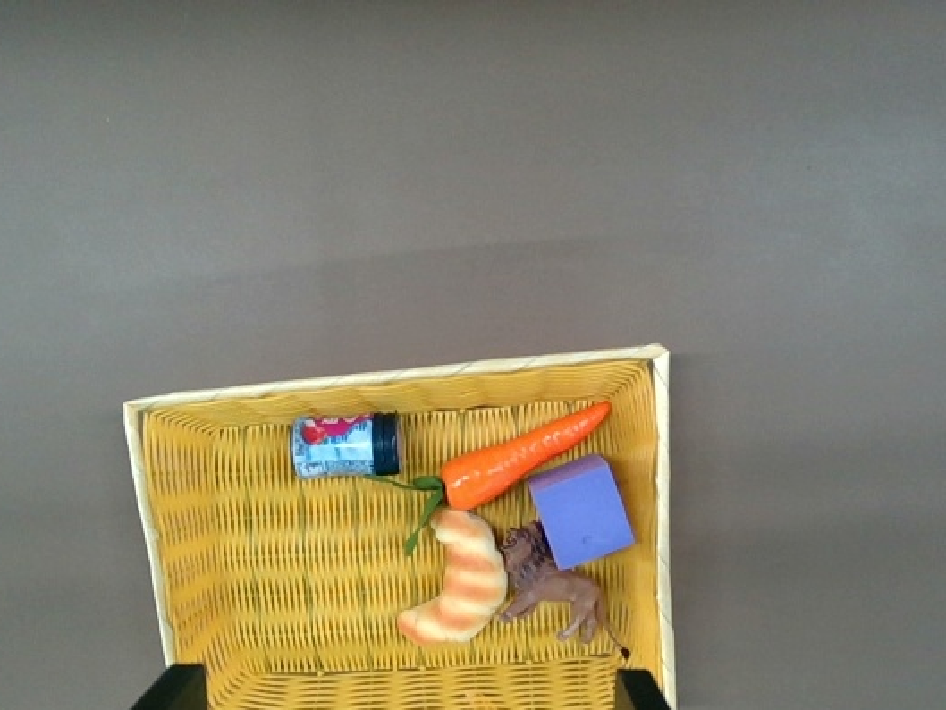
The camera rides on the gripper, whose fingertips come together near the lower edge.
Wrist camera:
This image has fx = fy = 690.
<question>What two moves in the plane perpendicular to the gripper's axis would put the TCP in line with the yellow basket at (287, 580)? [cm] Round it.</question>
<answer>Left: 13cm, then down: 11cm.</answer>
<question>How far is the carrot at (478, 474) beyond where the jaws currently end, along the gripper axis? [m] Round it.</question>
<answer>0.36m.</answer>
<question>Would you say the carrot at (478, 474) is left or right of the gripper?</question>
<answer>Right.</answer>
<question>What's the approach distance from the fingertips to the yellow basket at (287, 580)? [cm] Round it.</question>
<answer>40cm.</answer>
